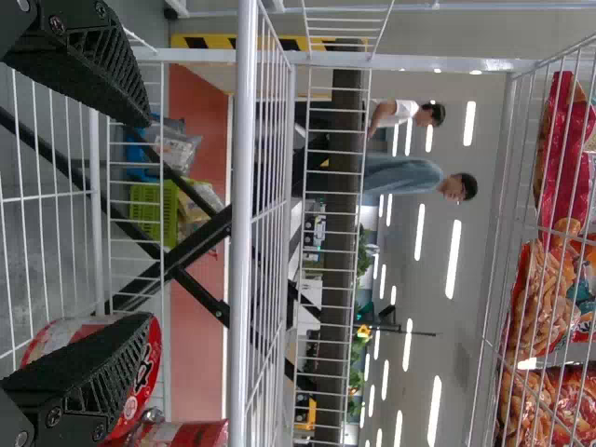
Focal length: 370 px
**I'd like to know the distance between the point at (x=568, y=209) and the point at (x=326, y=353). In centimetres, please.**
34.6

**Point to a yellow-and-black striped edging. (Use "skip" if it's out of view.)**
(x=209, y=42)

